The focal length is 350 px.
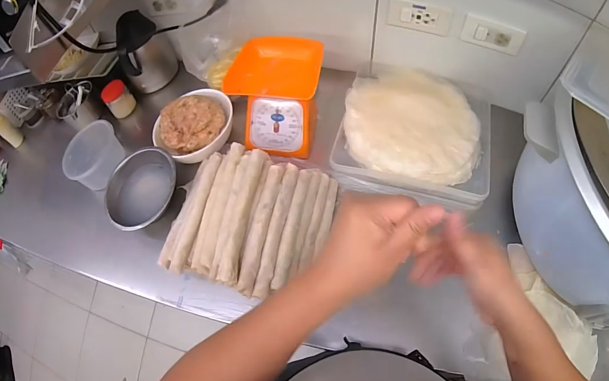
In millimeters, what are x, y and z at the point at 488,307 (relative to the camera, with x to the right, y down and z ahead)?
(175, 108, 288)

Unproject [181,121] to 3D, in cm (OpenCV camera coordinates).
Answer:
(-24.9, -14.6, 67.0)

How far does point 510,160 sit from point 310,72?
407mm

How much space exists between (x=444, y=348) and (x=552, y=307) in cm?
21.3

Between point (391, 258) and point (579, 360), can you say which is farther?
point (579, 360)

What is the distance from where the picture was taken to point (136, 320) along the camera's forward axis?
1456mm

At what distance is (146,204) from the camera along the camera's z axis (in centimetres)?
65.0

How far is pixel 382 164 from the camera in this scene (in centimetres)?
63.1

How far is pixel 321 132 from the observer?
718 millimetres

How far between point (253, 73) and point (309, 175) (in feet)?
0.70

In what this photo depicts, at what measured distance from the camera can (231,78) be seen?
0.59 meters

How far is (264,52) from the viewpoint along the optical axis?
0.61m

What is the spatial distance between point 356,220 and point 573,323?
19.01 inches

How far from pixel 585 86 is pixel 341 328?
0.62m

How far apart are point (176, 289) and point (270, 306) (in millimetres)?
377

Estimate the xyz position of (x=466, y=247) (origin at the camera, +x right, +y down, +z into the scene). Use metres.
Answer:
(0.148, 0.050, 0.295)

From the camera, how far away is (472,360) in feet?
1.65

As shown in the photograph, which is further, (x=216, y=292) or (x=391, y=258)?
(x=216, y=292)

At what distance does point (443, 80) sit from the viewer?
2.355 feet

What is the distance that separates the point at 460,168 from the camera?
0.61 meters
